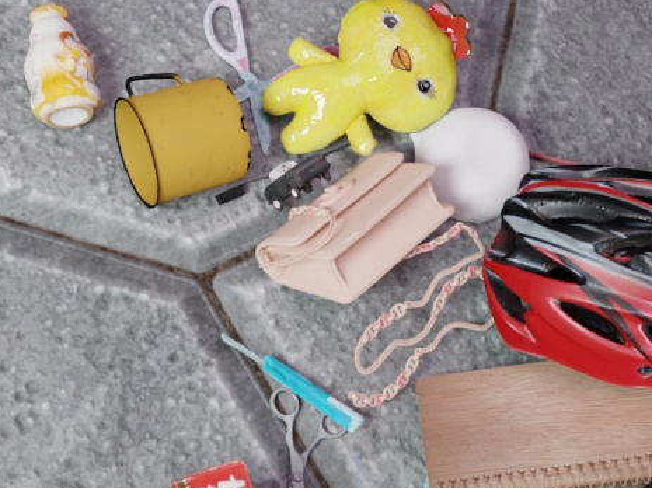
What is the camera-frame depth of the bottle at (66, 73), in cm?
116.4
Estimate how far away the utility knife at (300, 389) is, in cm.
113.0
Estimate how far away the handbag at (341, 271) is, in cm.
117.9
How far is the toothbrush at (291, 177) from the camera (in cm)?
121.5
